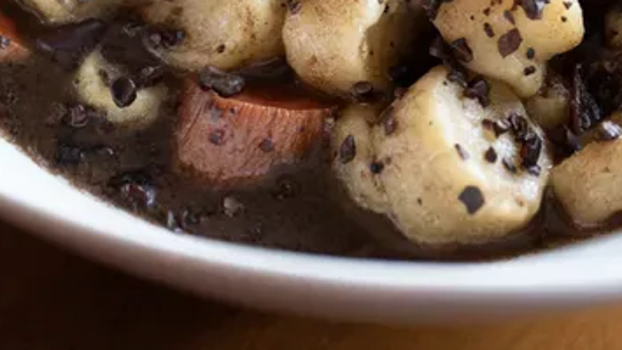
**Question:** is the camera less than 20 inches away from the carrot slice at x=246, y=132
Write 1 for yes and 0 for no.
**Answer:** 1

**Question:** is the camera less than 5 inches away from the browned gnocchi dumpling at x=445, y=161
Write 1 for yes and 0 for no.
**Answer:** 0

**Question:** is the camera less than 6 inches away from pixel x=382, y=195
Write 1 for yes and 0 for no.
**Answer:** 0

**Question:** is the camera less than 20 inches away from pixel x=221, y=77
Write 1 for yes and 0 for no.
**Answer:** 1

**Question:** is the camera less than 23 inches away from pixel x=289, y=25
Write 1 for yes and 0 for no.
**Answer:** 1

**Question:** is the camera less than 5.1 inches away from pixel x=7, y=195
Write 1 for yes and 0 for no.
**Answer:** 0

